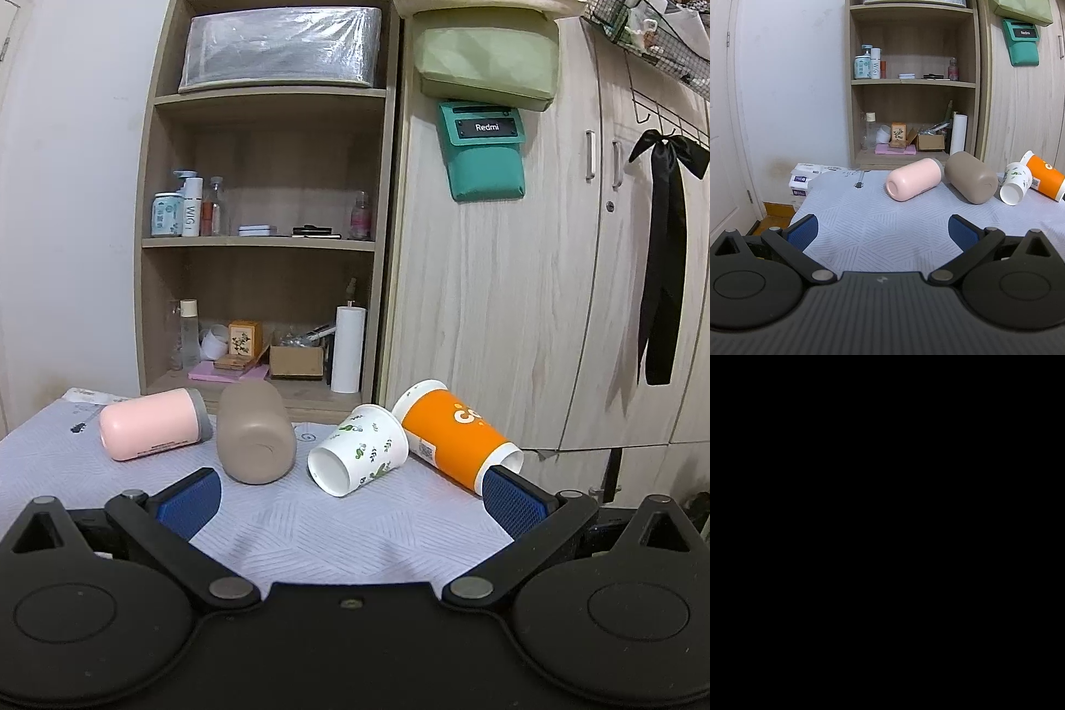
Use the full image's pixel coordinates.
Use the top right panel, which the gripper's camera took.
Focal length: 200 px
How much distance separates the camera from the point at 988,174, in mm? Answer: 338 mm
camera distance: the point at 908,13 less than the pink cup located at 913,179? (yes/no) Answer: no
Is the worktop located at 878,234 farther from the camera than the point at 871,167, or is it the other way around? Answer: the point at 871,167
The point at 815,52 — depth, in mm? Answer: 906 mm
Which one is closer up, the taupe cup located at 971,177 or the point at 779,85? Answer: the taupe cup located at 971,177
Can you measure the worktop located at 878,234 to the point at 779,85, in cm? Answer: 111.5 cm
